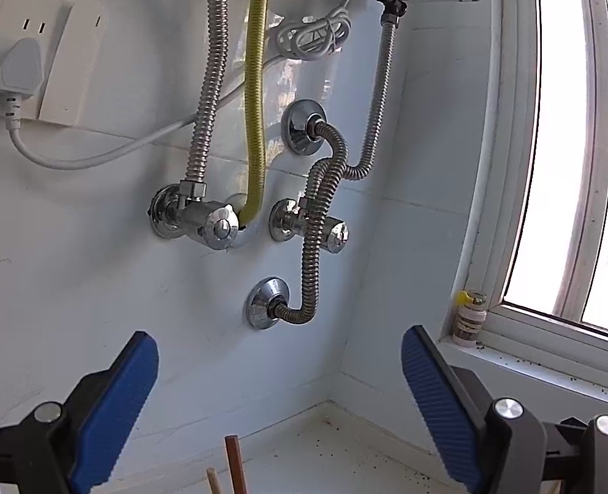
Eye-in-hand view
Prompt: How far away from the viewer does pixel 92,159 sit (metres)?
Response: roughly 0.234 metres

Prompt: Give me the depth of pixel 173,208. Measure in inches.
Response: roughly 11.5 inches

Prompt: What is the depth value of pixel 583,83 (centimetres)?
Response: roughly 46.6 centimetres

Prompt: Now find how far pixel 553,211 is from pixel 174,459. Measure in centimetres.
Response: roughly 65.7 centimetres

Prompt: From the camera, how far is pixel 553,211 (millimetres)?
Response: roughly 515 millimetres

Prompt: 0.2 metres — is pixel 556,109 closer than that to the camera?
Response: nope

